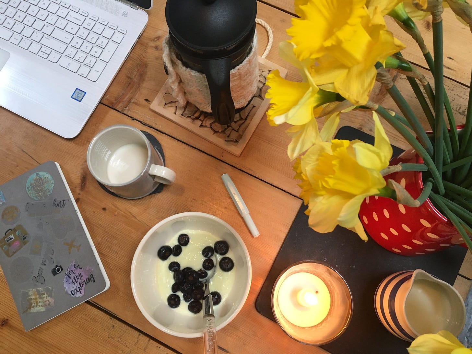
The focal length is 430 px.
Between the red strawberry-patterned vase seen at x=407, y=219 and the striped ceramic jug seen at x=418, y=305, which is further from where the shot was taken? striped ceramic jug
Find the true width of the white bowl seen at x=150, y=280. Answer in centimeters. 16
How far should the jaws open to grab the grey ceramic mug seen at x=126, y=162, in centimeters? 9
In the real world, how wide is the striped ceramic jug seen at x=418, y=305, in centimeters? 9
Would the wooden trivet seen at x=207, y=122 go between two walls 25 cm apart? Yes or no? yes
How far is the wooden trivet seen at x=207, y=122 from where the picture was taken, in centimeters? 65
